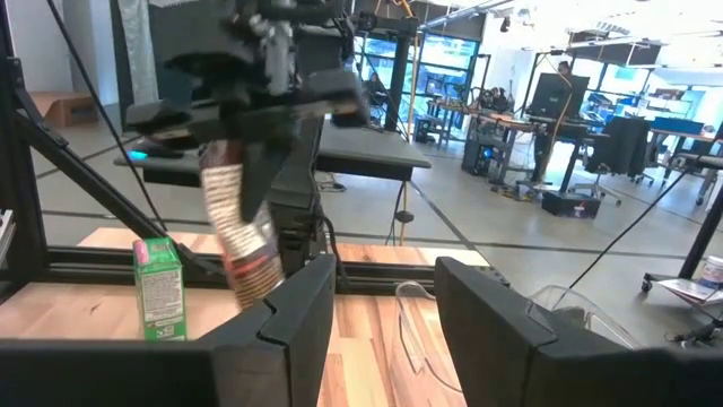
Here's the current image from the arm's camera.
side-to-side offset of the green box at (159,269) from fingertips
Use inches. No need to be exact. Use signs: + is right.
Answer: -8
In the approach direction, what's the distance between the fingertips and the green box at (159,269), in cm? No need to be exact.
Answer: 23
